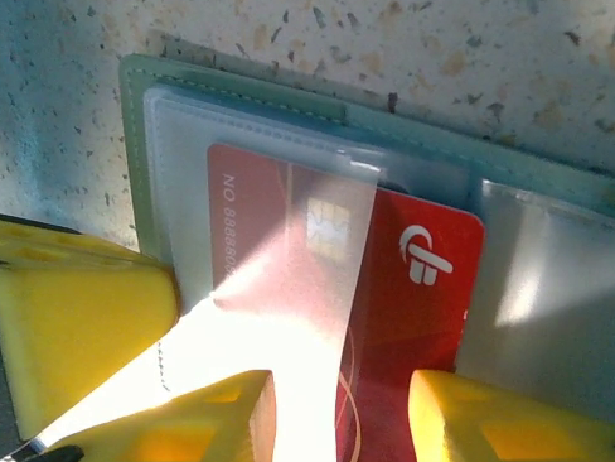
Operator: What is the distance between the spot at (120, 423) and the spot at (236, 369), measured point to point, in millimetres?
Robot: ~61 millimetres
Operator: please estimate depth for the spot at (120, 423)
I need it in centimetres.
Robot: Depth: 7.2 centimetres.
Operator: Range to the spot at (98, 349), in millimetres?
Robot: That's 109 millimetres.
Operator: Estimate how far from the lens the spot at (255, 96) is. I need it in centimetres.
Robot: Around 10.1 centimetres.
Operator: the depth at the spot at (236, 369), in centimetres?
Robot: It's about 13.2 centimetres away.
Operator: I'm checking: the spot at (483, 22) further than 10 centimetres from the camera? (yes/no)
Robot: No
